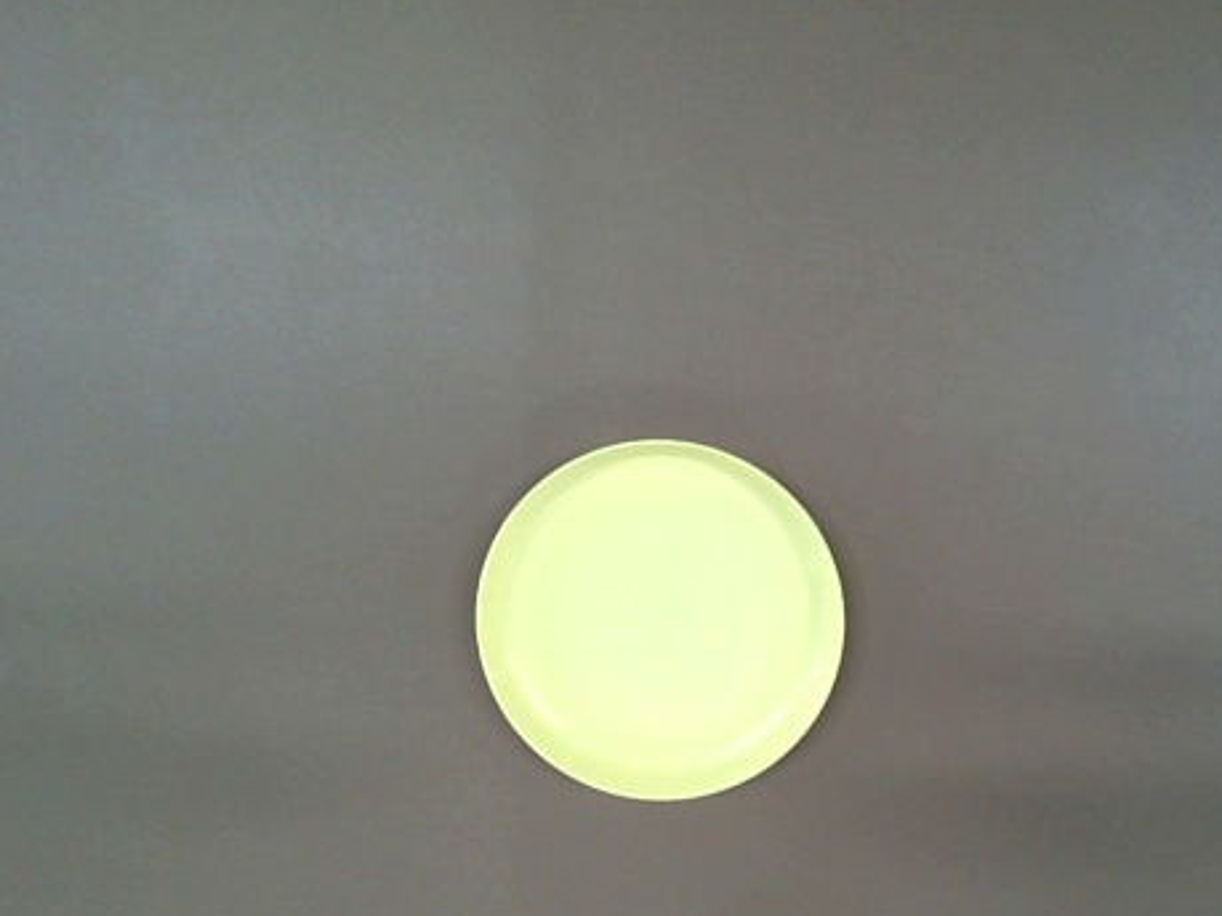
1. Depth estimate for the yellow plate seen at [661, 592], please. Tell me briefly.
The z-distance from the camera to the yellow plate seen at [661, 592] is 52.4 cm.
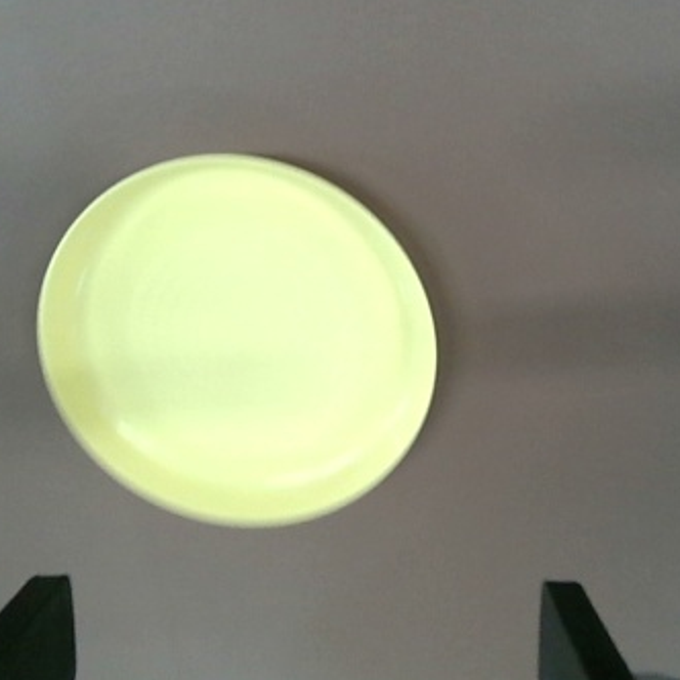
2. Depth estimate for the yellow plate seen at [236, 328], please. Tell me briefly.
The z-distance from the camera to the yellow plate seen at [236, 328] is 37.2 cm.
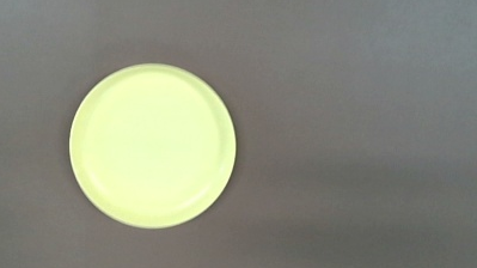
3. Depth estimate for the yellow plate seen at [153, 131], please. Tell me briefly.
The z-distance from the camera to the yellow plate seen at [153, 131] is 52.0 cm.
